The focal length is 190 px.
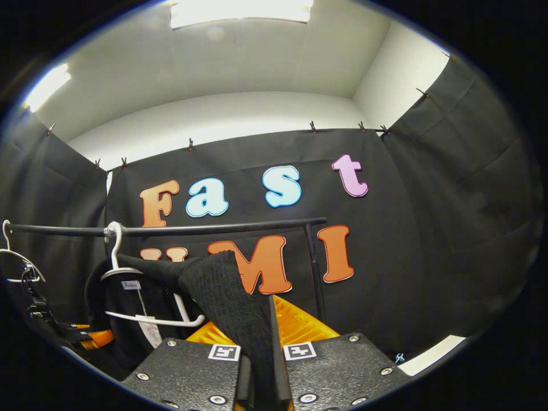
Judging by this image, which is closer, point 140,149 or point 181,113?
point 140,149

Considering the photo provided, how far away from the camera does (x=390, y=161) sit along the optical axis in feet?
3.685

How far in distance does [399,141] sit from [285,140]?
974 millimetres

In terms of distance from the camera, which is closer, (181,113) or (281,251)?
(281,251)

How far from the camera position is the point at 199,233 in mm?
336

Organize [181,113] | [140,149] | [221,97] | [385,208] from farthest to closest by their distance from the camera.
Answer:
[221,97], [181,113], [140,149], [385,208]

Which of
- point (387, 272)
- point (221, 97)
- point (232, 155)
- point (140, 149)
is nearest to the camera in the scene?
point (387, 272)

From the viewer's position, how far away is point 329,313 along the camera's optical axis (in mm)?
748

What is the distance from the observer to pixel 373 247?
0.880 meters

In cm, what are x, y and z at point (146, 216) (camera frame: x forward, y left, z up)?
(92.5, 78.6, -7.4)

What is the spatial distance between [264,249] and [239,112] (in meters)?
2.302

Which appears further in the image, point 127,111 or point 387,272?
point 127,111

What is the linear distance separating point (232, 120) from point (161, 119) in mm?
1085

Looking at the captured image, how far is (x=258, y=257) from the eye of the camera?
2.756 feet

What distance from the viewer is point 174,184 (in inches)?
40.45

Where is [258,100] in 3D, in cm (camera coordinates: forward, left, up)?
(242.5, 19.6, 188.0)

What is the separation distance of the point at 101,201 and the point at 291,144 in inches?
57.75

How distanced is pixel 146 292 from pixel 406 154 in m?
1.654

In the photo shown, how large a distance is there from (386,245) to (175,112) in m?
3.061

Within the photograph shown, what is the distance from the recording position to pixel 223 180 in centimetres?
104.5

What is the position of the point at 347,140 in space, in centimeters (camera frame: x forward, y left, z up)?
(120.2, -55.5, 54.6)

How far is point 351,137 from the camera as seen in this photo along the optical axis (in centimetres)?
121.7

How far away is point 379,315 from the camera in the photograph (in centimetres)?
72.3
